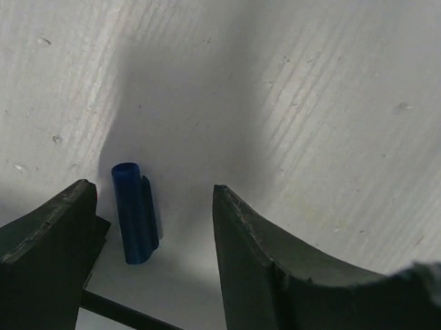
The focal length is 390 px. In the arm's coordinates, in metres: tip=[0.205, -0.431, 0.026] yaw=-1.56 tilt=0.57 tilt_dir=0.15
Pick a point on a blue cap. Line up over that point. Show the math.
Blue cap: pixel (134, 214)
Spot straight below the gripper: (154, 182)
Gap right in the image: about -0.006 m
Gap up in the image: about -0.011 m
Image right, in the arm's axes = (cos(yaw), sin(yaw)) = (cos(-1.56), sin(-1.56)) = (0.011, -1.000)
Image up, in the arm's axes = (-sin(yaw), cos(yaw)) = (1.000, 0.011)
Move = gap right * image right + gap up * image up = -0.006 * (0.011, -1.000) + (-0.011) * (1.000, 0.011) = (-0.011, 0.006) m
New position = tip + move = (0.205, -0.431) + (-0.011, 0.006) = (0.194, -0.425) m
Length of the move = sqrt((-0.011)^2 + 0.006^2) = 0.013 m
Lined up before moving (within 0.02 m)? 0.013 < 0.02, so yes
